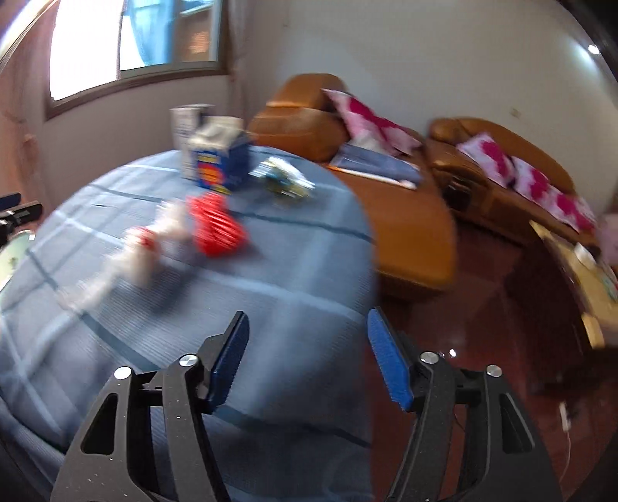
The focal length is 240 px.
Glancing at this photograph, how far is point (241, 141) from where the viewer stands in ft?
1.027

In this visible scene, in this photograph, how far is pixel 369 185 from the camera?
0.892m

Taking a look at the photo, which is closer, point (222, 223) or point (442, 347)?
point (222, 223)

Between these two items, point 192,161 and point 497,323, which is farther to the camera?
point 497,323

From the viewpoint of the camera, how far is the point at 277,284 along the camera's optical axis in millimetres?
201

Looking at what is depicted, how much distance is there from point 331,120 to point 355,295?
1.186 m

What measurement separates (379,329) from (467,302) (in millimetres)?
1150

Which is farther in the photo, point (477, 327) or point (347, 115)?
point (347, 115)

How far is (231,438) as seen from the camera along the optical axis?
0.106 m

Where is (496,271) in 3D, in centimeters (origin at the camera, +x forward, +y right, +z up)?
(113.4, 119.4, -11.6)

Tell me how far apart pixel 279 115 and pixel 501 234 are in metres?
1.778

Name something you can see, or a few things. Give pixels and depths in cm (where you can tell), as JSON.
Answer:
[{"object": "wrapper", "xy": [143, 251], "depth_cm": 18.0}, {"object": "net bag", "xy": [217, 229]}]

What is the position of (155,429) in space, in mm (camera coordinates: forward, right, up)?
(95, -95, -111)

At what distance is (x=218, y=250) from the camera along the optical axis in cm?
22.1

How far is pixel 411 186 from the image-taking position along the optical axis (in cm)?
90.5

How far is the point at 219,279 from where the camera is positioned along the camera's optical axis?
0.668 feet

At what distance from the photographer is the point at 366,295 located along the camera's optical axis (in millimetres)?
200

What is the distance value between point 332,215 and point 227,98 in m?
2.449
